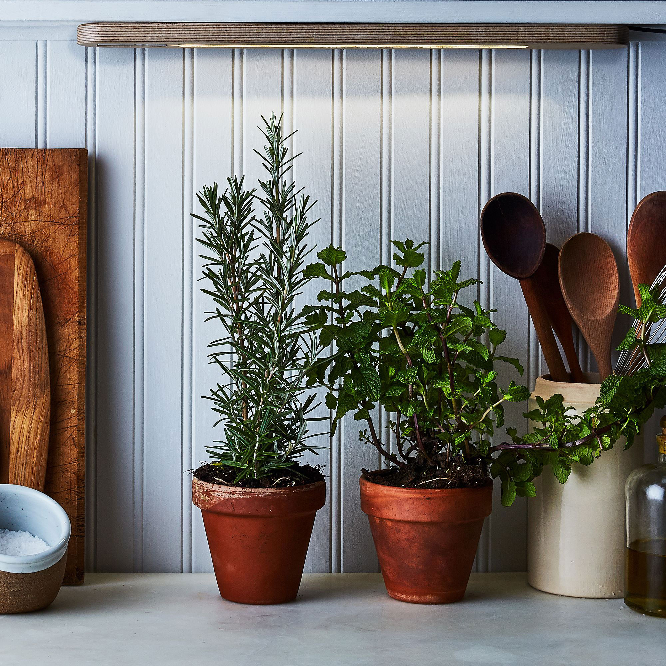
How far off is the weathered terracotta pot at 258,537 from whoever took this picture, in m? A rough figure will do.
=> It's 0.85m away.
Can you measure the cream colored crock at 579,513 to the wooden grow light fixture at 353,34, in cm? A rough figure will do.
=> ~44cm
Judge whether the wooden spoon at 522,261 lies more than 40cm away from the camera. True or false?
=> True.
